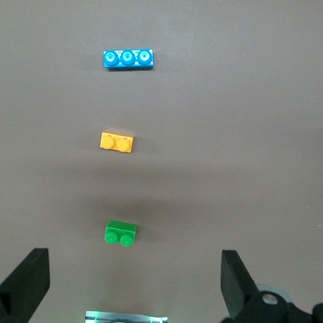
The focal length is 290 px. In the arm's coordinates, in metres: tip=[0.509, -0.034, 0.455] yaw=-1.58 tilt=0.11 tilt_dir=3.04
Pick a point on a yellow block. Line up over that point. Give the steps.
Yellow block: at (116, 143)
Going straight down, the gripper lands at: (152, 133)
Gap right in the image ≈ -0.070 m
Gap up in the image ≈ -0.013 m
Image right, in the arm's axes = (cos(yaw), sin(yaw)) = (cos(-1.58), sin(-1.58)) = (-0.009, -1.000)
Image up, in the arm's axes = (-sin(yaw), cos(yaw)) = (1.000, -0.009)
Move = gap right · image right + gap up · image up = -0.070 · (-0.009, -1.000) + (-0.013) · (1.000, -0.009) = (-0.012, 0.070) m
Target = tip + move = (0.509, -0.034) + (-0.012, 0.070) = (0.497, 0.036) m
Length of the move = √((-0.012)² + 0.070²) = 0.071 m
Lined up before moving (within 0.02 m)? 0.071 ≥ 0.02, so no
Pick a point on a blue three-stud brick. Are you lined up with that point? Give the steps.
Blue three-stud brick: at (128, 59)
Going straight down, the gripper lands at: (152, 133)
Gap right in the image ≈ -0.041 m
Gap up in the image ≈ 0.148 m
Image right, in the arm's axes = (cos(yaw), sin(yaw)) = (cos(-1.58), sin(-1.58)) = (-0.009, -1.000)
Image up, in the arm's axes = (-sin(yaw), cos(yaw)) = (1.000, -0.009)
Move = gap right · image right + gap up · image up = -0.041 · (-0.009, -1.000) + 0.148 · (1.000, -0.009) = (0.148, 0.040) m
Target = tip + move = (0.509, -0.034) + (0.148, 0.040) = (0.657, 0.006) m
Length of the move = √(0.148² + 0.040²) = 0.153 m
Lined up (within 0.02 m)? 0.153 ≥ 0.02, so no
